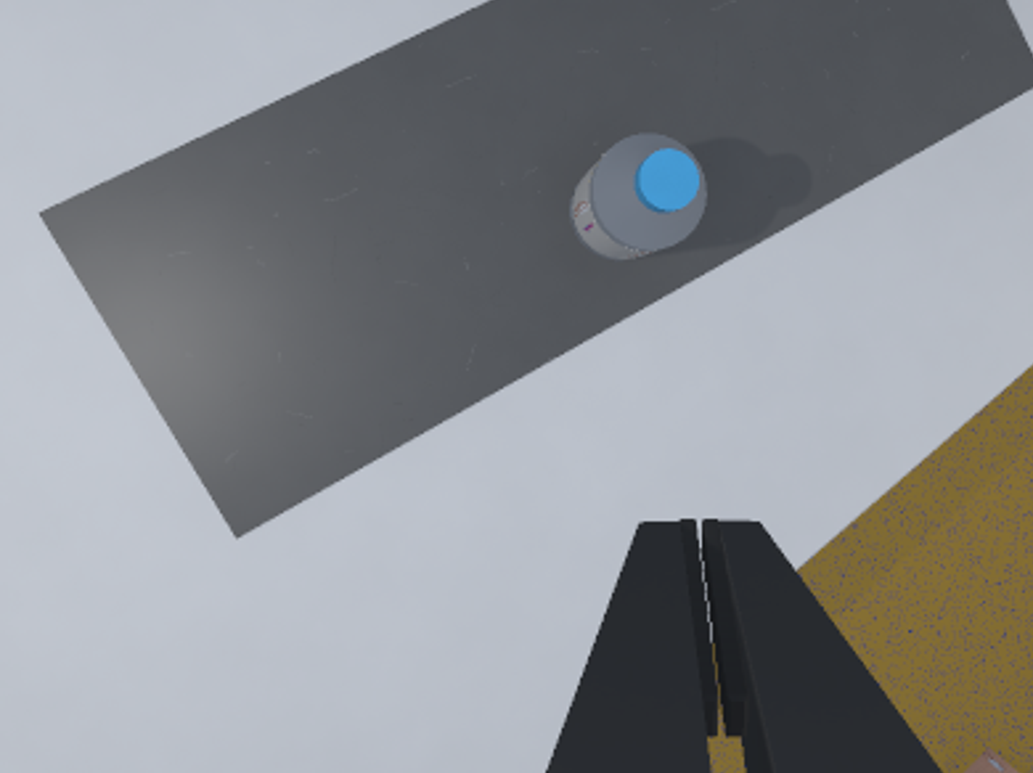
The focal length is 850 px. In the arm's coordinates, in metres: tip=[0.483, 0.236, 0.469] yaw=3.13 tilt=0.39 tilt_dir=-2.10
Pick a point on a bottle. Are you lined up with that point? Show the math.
Bottle: pixel (639, 197)
Going straight down, the gripper lands at: (517, 365)
Gap right in the picture ≈ 0.052 m
Gap up in the picture ≈ 0.091 m
Picture right, in the arm's axes = (cos(yaw), sin(yaw)) = (cos(3.13), sin(3.13)) = (-1.000, 0.012)
Picture up, in the arm's axes = (-sin(yaw), cos(yaw)) = (-0.012, -1.000)
Move = gap right × picture right + gap up × picture up = 0.052 × (-1.000, 0.012) + 0.091 × (-0.012, -1.000) = (-0.053, -0.090) m
Target = tip + move = (0.483, 0.236) + (-0.053, -0.090) = (0.430, 0.146) m
Distance to move = √((-0.053)² + (-0.090)²) = 0.104 m
Lined up (within 0.02 m)? 0.104 ≥ 0.02, so no
